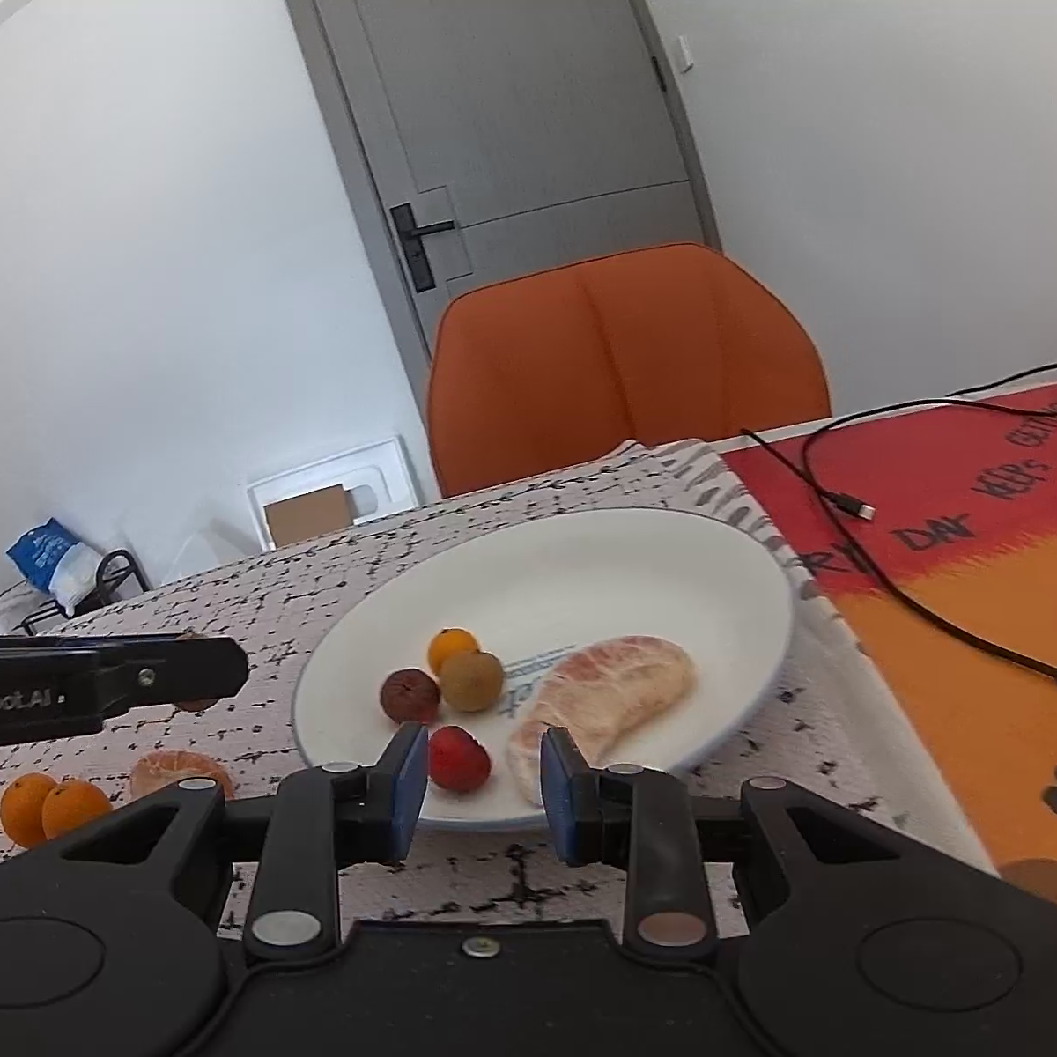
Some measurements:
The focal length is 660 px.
distance from the yellow-brown fruit at (469, 677) to the small orange fruit at (73, 801) is roughly 201 millimetres
For the yellow-brown fruit at (469, 677), the width is 26 millimetres.
Between the yellow-brown fruit at (469, 677) and the small dark red round fruit at (460, 765), the one that lies farther from the camera is the yellow-brown fruit.
